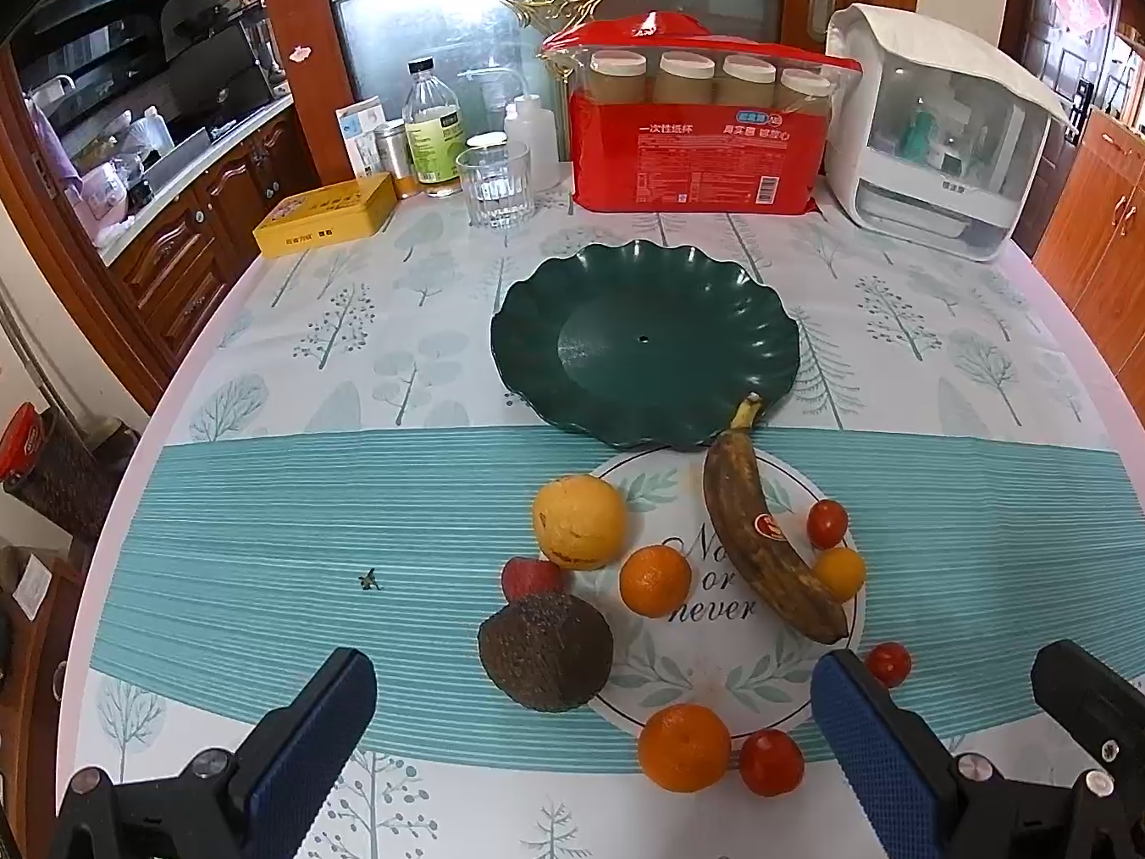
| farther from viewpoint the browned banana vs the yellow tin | the yellow tin |
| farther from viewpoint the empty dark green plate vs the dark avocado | the empty dark green plate |
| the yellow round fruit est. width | 5 cm |
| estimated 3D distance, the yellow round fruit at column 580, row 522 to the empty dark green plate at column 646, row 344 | 19 cm |
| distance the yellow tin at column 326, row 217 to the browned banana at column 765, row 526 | 60 cm |
